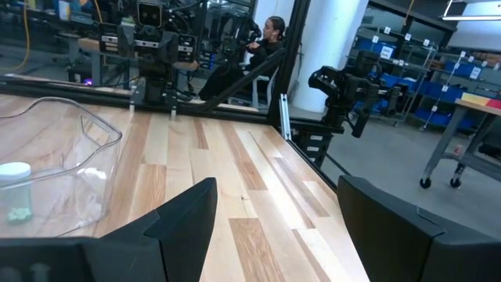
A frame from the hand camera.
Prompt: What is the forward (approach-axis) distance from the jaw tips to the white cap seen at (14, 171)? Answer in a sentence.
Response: To be level with the white cap seen at (14, 171), the gripper must still advance 13.6 cm.

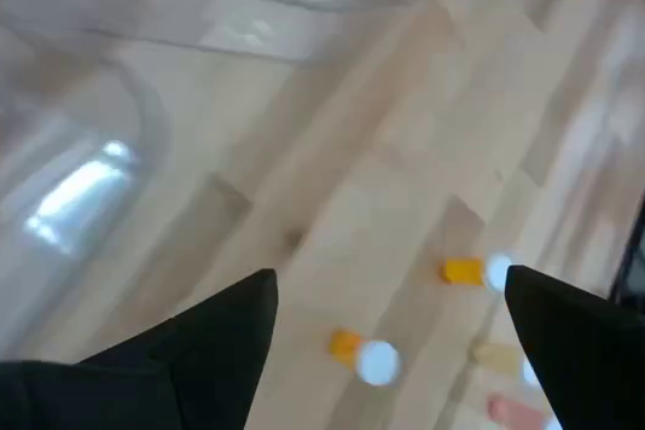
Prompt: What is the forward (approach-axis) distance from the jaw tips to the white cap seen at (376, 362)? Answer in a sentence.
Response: To be level with the white cap seen at (376, 362), the gripper must still advance 9.5 cm.

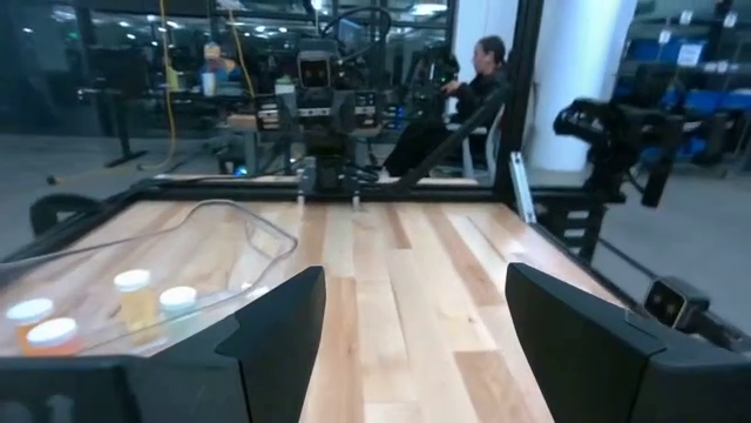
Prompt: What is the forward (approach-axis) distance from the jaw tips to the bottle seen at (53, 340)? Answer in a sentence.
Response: To be level with the bottle seen at (53, 340), the gripper must still advance 12.4 cm.

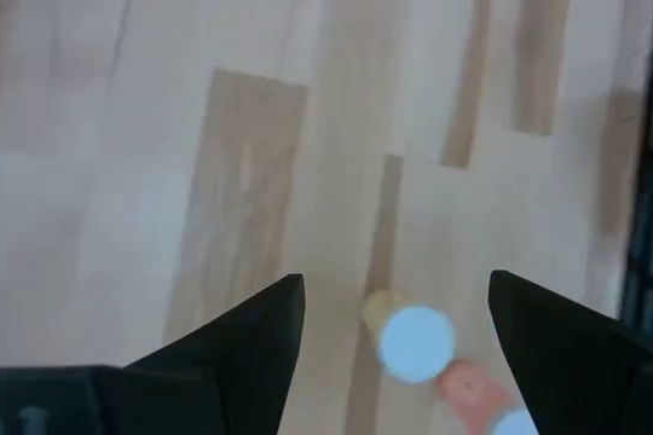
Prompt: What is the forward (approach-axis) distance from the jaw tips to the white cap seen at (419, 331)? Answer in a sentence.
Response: To be level with the white cap seen at (419, 331), the gripper must still advance 1.9 cm.

